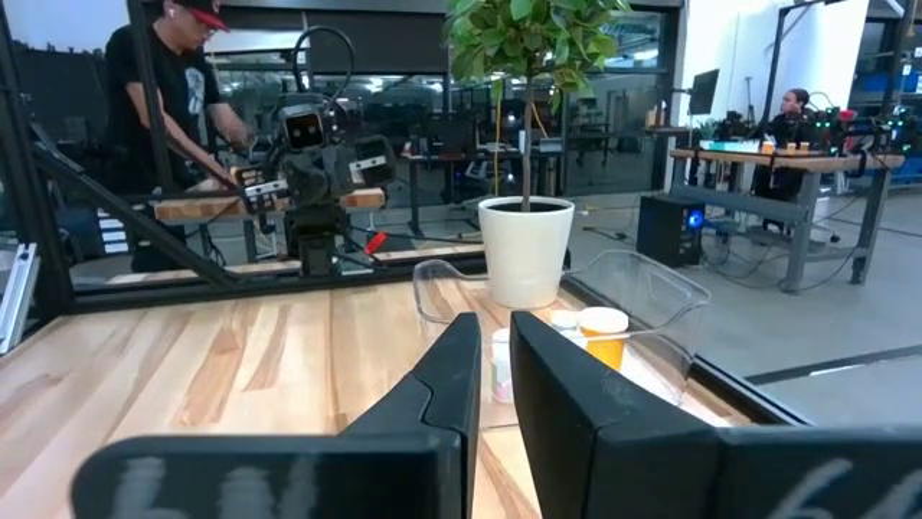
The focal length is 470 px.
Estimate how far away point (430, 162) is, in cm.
446.9
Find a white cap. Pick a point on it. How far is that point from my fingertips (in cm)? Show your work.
Where the fingertips would meet: at (502, 336), depth ≈ 10.9 cm
White cap: at (602, 319), depth ≈ 44.4 cm
Ahead = object depth - fingertip depth = 44.4 - 10.9 = 33.5 cm
Right of the fingertips ≈ 12.8 cm
Down from the fingertips ≈ 4.1 cm
Straight-line distance = √(ahead² + right² + down²) = √(33.5² + 12.8² + 4.1²) = 36.1 cm
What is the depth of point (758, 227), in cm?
380.4
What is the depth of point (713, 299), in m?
2.88
